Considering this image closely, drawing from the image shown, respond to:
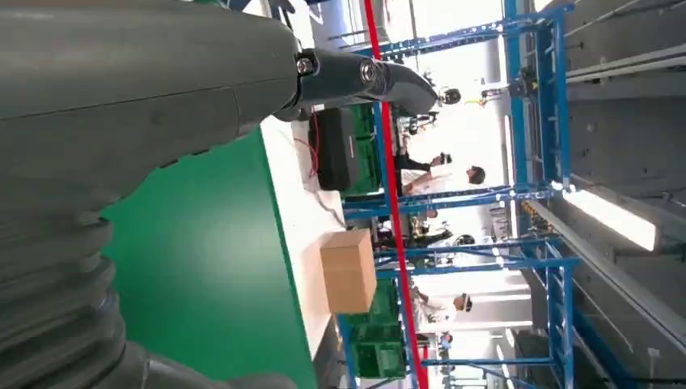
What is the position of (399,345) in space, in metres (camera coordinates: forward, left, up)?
(2.792, -0.412, -1.203)

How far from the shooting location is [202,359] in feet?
1.599

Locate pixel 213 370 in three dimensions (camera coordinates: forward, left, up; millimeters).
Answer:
(507, 200, -257)

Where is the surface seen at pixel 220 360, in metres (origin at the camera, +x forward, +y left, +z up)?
(0.524, 0.195, -0.249)

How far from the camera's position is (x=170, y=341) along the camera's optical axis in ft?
1.433

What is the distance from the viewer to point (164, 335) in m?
0.429

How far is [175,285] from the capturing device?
1.497ft

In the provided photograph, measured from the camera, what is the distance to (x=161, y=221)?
1.461 ft

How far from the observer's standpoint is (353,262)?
1031 millimetres

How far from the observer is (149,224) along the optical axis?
0.426 m

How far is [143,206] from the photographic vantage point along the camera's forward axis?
422mm

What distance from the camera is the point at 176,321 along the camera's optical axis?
449 mm
